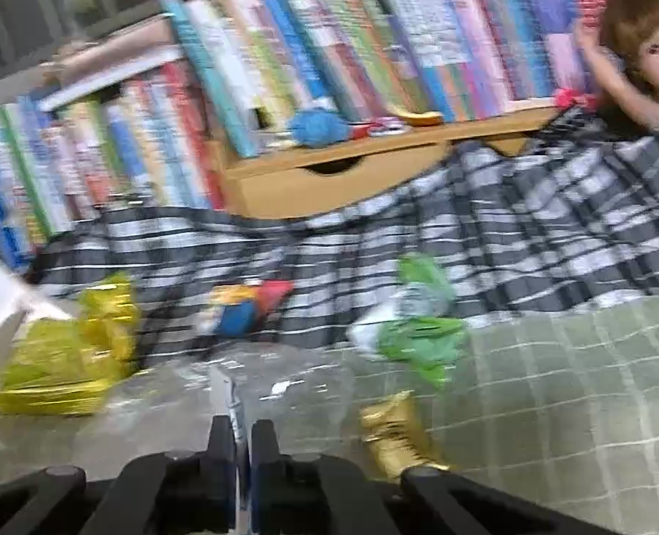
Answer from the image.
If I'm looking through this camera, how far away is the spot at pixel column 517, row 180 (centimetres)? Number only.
55.3
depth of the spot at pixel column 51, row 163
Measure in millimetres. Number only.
649
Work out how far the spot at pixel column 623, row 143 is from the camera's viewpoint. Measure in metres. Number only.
0.467
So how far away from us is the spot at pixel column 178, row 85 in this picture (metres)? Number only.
0.577
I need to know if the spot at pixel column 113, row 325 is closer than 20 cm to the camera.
no
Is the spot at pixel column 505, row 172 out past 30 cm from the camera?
yes
